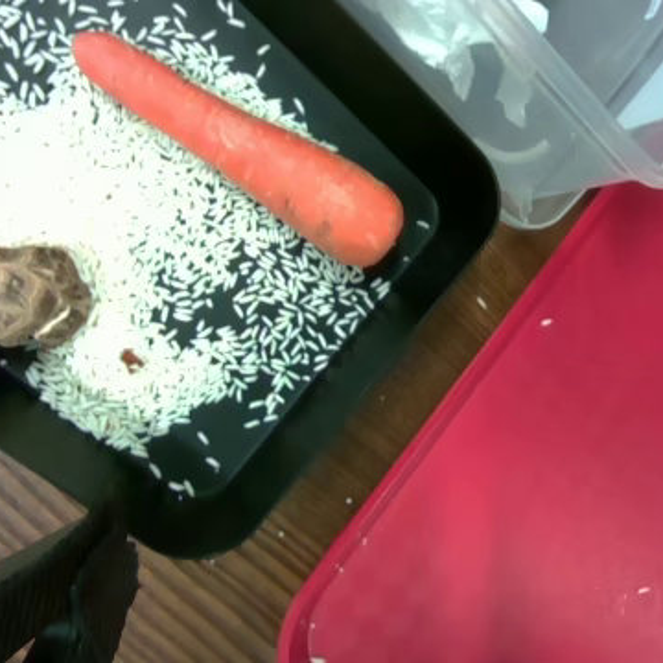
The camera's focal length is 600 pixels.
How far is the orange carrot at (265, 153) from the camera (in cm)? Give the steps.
Real size ≈ 12.7 cm
Opposite edges: (100, 33), (390, 244)
Size in pixels = sqrt((390 - 100)^2 + (244 - 33)^2) = 359 px
Depth = focal length * real size / size in pixels = 600 * 12.7 / 359 = 21.2 cm
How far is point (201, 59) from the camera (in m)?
0.234
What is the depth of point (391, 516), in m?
0.268
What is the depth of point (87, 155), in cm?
22.1
